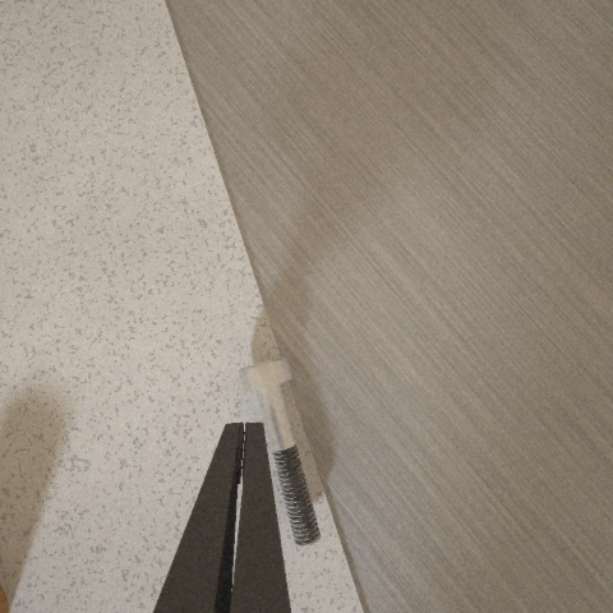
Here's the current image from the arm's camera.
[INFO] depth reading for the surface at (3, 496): 148 millimetres.
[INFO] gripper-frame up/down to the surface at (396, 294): Up 20 millimetres.
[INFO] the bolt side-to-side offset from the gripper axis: Right 13 millimetres.
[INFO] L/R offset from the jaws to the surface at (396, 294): Right 62 millimetres.
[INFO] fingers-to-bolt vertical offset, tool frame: Down 16 millimetres.
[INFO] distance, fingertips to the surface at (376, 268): 86 millimetres.
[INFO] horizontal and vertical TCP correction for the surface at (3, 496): Left 95 millimetres, then down 42 millimetres.
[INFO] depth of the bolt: 137 millimetres.
